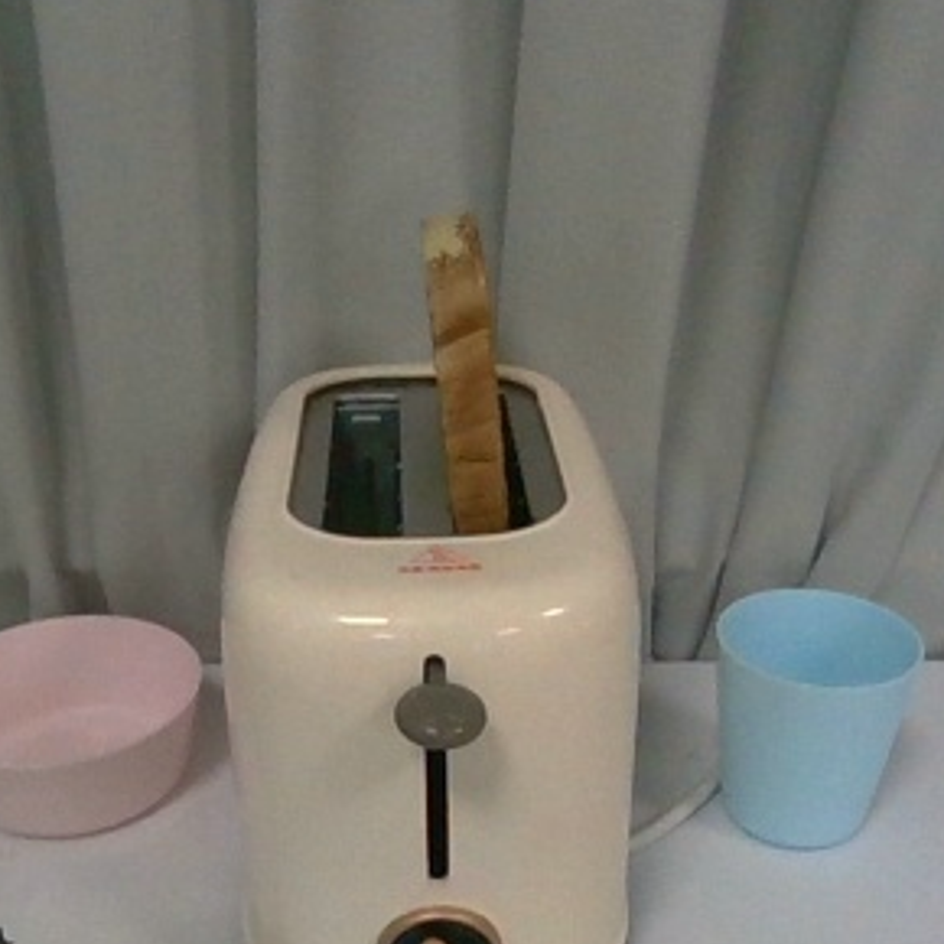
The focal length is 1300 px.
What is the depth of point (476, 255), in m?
0.411
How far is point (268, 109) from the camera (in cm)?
46.6
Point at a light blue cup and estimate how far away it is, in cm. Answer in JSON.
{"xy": [805, 694], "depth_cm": 46.6}
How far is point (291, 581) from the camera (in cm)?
37.3
